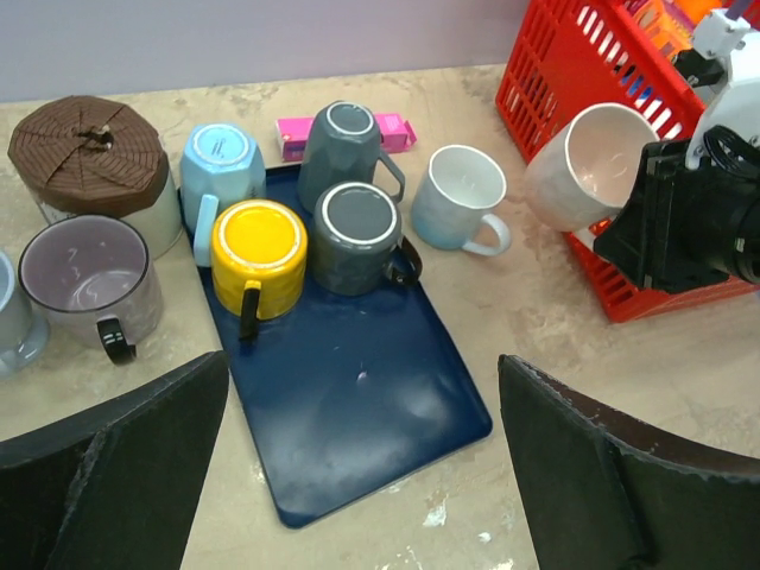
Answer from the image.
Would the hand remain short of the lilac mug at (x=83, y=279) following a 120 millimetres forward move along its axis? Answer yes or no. Yes.
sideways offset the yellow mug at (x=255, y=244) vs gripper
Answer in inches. 4.1 inches left.
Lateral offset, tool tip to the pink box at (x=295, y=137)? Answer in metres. 0.096 metres left.
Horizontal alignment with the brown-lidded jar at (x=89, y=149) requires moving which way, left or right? Left.
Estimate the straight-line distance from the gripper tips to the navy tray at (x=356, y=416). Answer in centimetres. Approx. 29.9 centimetres.
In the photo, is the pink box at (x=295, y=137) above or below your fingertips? Above.
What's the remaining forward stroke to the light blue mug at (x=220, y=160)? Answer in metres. Approx. 0.267 metres.
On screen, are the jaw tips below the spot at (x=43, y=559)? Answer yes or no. No.
